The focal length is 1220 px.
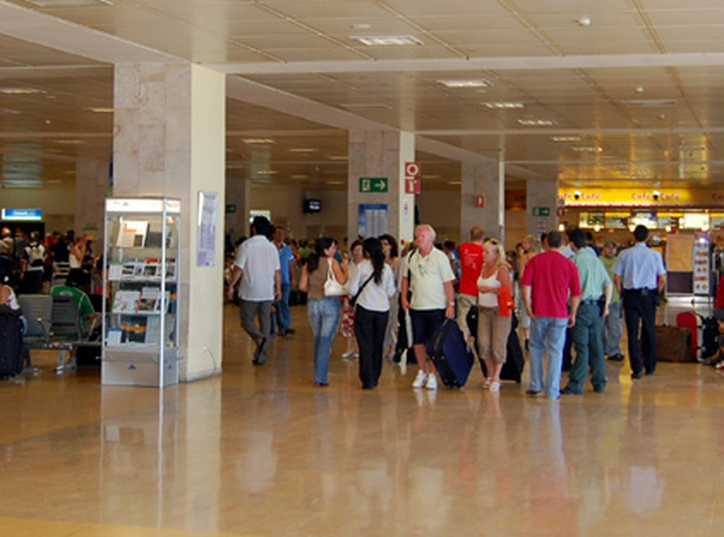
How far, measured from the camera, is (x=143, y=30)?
422 inches

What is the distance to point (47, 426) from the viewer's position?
9453mm

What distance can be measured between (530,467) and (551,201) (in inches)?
1064

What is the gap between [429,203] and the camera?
48077 millimetres

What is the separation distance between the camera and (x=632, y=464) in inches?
307

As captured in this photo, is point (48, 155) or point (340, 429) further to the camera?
point (48, 155)

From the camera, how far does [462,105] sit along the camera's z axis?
16.5m

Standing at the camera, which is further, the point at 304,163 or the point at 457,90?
the point at 304,163

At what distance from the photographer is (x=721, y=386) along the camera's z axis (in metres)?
12.3

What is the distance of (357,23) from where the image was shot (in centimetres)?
1024

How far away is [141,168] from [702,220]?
33.9m

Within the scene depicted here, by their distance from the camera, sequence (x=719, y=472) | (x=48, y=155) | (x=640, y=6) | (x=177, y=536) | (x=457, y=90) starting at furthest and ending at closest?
1. (x=48, y=155)
2. (x=457, y=90)
3. (x=640, y=6)
4. (x=719, y=472)
5. (x=177, y=536)

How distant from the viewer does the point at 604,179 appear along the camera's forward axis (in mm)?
33680

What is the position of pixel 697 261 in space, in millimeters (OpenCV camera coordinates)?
(6015, -120, 21621)

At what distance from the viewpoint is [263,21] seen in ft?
33.3

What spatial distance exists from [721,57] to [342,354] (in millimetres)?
6438

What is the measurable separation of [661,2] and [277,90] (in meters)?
6.96

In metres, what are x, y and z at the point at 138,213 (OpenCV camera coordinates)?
(-2.24, -0.56, 12.32)

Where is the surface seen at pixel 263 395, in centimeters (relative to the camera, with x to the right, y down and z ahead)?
(-90, 116, 1139)

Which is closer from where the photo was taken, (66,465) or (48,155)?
(66,465)

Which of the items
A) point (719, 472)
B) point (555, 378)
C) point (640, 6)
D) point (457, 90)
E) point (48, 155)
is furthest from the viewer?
point (48, 155)

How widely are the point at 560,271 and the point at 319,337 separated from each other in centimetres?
292

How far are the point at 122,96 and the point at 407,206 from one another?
7.93 m
